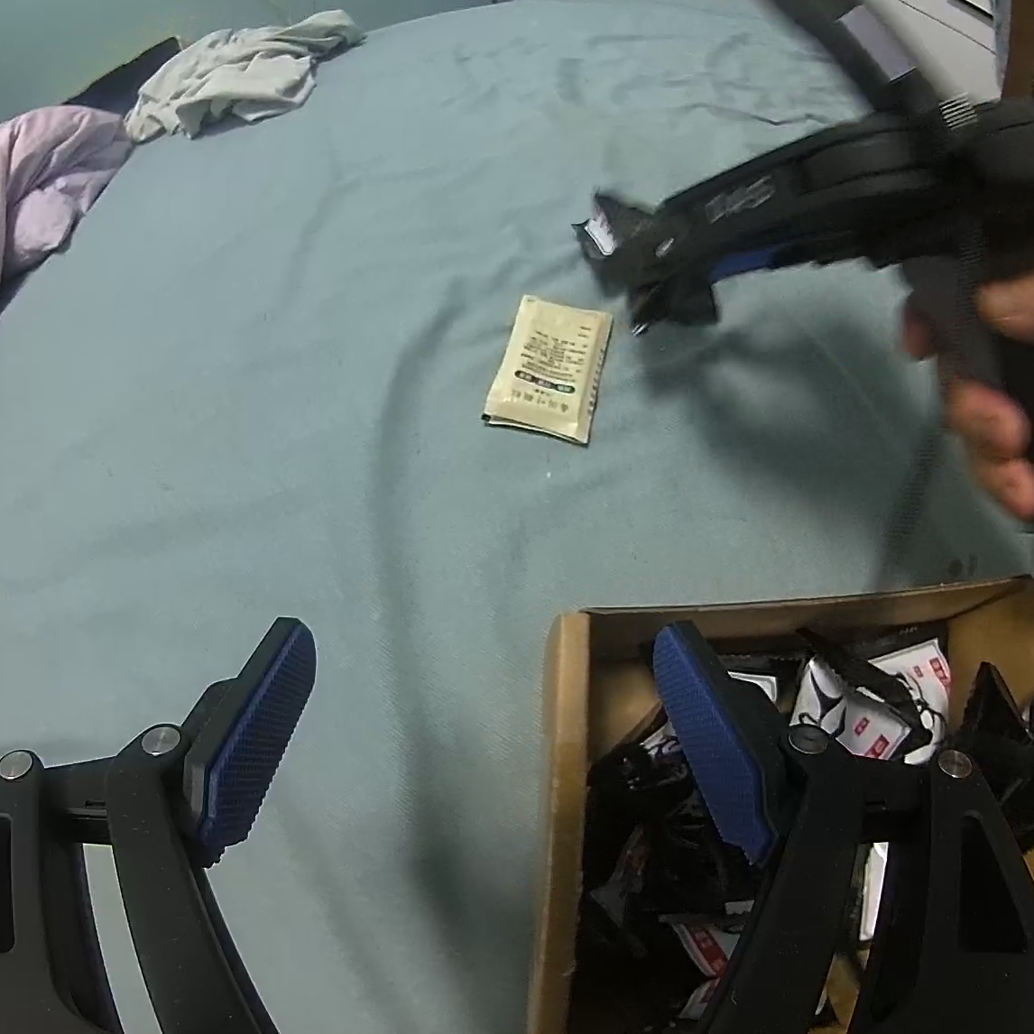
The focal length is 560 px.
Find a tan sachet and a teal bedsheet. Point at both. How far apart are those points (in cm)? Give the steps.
Tan sachet: pixel (544, 388), depth ≈ 24.7 cm
Teal bedsheet: pixel (213, 425), depth ≈ 27.0 cm
Difference across the image ≈ 17.1 cm
Depth difference = 27.0 - 24.7 = 2.3 cm
Straight-line distance = √(difference across the image² + depth difference²) = √(17.1² + 2.3²) = 17.3 cm
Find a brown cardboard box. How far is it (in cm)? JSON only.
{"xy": [584, 722], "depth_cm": 11.6}
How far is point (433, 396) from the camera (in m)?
0.259
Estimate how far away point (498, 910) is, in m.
0.153
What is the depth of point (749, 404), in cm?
24.0
